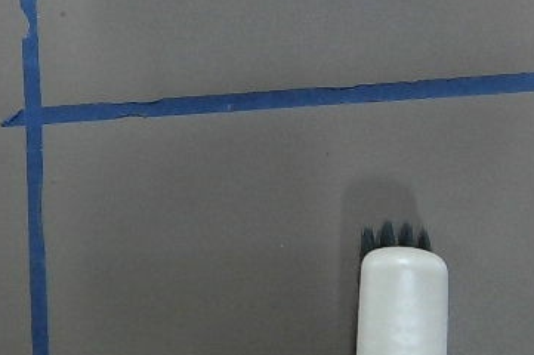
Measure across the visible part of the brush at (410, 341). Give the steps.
Real size: about 4.0 cm
Edges: (356, 340), (445, 342)
Apparent size = sqrt((445 - 356)^2 + (342 - 340)^2) = 89 px
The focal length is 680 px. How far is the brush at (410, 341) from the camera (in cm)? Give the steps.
Depth = focal length * real size / apparent size = 680 * 4.0 / 89 = 30.6 cm
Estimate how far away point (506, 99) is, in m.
0.36
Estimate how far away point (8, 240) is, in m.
0.39
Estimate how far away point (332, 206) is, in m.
0.37
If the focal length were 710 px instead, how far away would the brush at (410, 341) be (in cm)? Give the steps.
Depth = focal length * real size / apparent size = 710 * 4.0 / 89 = 31.9 cm
